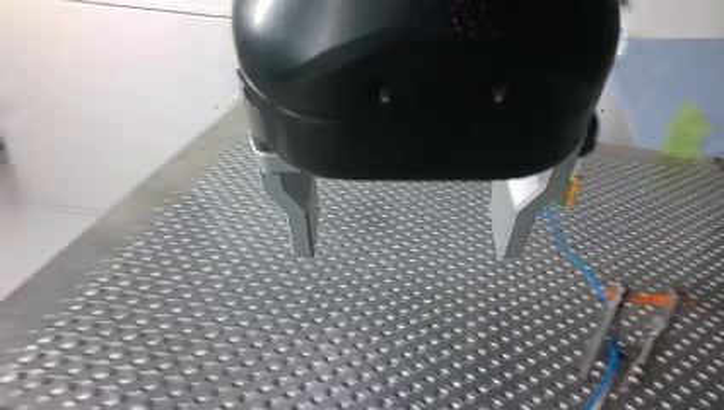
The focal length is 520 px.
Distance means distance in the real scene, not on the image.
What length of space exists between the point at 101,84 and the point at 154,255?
1.207 m

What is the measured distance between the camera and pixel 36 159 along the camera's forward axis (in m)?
1.690

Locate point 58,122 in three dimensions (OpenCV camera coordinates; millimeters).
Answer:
(-944, -303, 1591)

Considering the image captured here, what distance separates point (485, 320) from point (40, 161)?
1.717m

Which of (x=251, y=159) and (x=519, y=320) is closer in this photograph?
(x=519, y=320)

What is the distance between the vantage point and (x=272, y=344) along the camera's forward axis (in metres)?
0.423

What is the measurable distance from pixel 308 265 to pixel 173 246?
13.8 centimetres

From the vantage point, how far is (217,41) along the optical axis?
1365mm

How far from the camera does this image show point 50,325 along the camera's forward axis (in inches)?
16.60

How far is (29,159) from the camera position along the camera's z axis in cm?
169.4

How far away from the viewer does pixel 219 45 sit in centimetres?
137.0

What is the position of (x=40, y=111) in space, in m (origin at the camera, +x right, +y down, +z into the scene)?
(-0.996, -0.332, 1.581)

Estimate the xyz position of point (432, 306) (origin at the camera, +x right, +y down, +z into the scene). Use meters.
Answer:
(0.060, 0.078, 0.476)

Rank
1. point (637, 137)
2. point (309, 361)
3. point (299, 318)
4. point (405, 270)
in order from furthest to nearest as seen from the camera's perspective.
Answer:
point (637, 137)
point (405, 270)
point (299, 318)
point (309, 361)

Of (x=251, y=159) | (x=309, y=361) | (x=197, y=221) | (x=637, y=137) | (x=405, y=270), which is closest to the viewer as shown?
(x=309, y=361)

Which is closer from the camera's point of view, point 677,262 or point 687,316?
point 687,316

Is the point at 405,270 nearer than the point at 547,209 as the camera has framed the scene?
Yes

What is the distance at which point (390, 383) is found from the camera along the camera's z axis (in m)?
0.402

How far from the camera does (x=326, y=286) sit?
490mm

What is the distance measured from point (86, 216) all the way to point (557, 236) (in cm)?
167.2

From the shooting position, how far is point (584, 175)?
0.745 meters

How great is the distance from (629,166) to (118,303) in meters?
0.707

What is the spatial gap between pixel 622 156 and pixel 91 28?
53.22 inches
